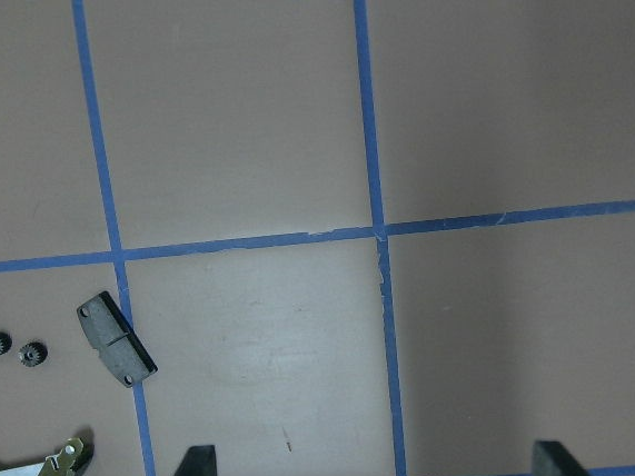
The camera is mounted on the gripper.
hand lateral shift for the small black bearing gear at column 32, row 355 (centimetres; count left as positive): 29.4
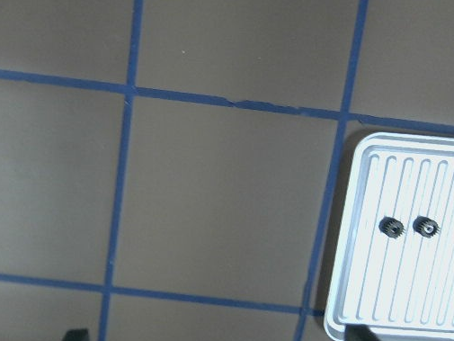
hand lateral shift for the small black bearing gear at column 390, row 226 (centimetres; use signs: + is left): -22.3
